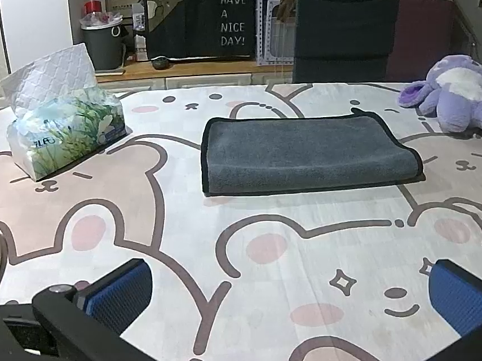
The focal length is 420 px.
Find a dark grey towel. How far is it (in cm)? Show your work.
Pixel: (305, 154)
Edge pixels: (200, 159), (405, 146)
Span in pixels = sqrt((405 - 200)^2 + (159 - 146)^2) = 205 px
Physical span: about 30.4 cm
Depth = focal length * physical span / span in pixels = 420 * 30.4 / 205 = 62.3 cm
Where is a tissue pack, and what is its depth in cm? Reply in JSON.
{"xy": [63, 128], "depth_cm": 53.7}
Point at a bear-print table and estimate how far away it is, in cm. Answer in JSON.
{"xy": [291, 237], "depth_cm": 47.7}
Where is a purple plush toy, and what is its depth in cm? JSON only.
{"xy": [463, 103], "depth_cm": 68.5}
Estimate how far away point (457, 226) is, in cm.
50.3
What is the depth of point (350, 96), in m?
0.816
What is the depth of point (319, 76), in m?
1.509
